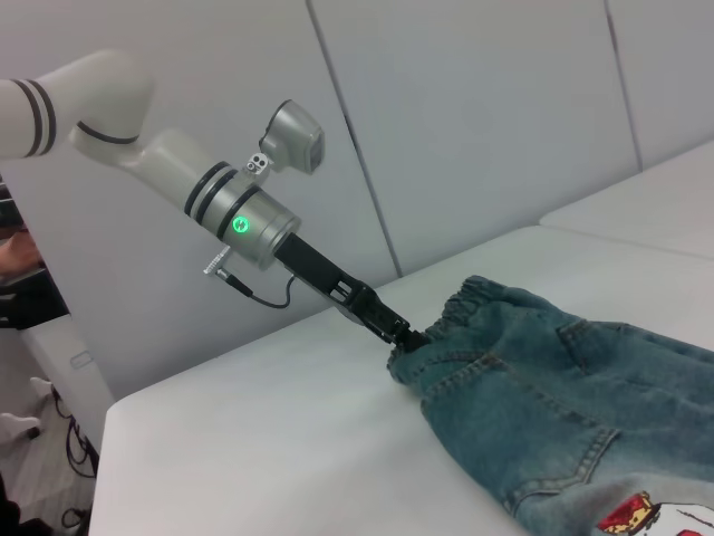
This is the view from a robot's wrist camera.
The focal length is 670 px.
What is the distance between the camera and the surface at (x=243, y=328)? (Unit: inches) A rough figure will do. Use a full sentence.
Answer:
The surface at (x=243, y=328) lies at roughly 34 in from the camera.
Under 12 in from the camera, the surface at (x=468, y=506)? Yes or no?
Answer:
no
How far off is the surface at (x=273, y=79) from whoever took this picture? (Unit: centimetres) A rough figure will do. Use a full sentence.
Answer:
The estimated depth of the surface at (x=273, y=79) from the camera is 77 cm.
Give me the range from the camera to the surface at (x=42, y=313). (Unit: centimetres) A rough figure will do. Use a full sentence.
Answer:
Seen from the camera, the surface at (x=42, y=313) lies at a depth of 149 cm.
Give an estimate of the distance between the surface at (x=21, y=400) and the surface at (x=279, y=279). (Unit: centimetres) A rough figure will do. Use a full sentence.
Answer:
The segment joining the surface at (x=21, y=400) and the surface at (x=279, y=279) has a length of 258 cm.
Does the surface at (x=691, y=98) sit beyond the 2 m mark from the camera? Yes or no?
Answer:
no
